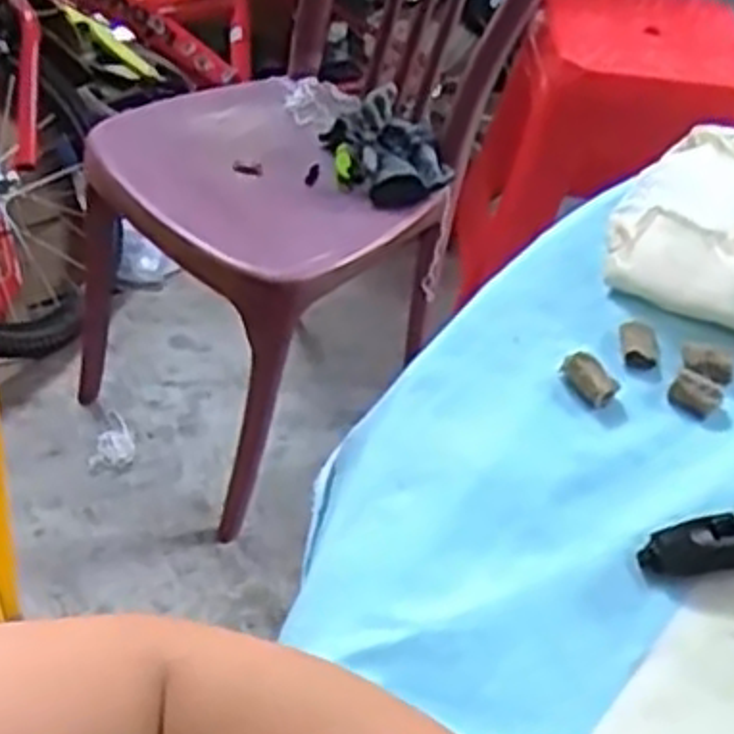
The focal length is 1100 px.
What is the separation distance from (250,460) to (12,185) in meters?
0.645

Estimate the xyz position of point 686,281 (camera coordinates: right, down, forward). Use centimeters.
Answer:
(15.9, -4.2, 57.2)

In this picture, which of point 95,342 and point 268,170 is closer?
point 268,170

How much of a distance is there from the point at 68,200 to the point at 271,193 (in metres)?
0.635

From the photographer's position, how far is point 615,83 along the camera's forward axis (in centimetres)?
158.8

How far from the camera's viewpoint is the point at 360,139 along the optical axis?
1.396 m

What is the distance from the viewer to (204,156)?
4.820ft

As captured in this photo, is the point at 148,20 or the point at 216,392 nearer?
the point at 216,392

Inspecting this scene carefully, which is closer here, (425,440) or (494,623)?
(494,623)

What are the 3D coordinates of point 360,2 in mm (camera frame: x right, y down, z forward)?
(-18, -761, 2400)

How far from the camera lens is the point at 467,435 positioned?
0.501 m

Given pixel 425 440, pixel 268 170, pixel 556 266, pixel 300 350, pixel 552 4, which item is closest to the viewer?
pixel 425 440

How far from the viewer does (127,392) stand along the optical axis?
175.5 centimetres

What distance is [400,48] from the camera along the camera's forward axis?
5.216 ft

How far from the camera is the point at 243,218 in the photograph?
1395 millimetres

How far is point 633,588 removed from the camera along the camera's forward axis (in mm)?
450

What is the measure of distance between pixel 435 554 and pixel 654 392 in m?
0.156

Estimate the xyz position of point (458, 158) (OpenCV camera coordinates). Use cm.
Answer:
(11.2, -25.8, 141.5)

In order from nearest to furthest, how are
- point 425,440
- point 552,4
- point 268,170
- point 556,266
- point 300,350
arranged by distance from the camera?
point 425,440, point 556,266, point 268,170, point 552,4, point 300,350

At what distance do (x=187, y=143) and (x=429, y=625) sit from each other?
1.151 meters

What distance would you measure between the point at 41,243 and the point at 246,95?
490 mm

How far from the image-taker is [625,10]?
5.610 feet

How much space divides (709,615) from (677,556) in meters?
0.027
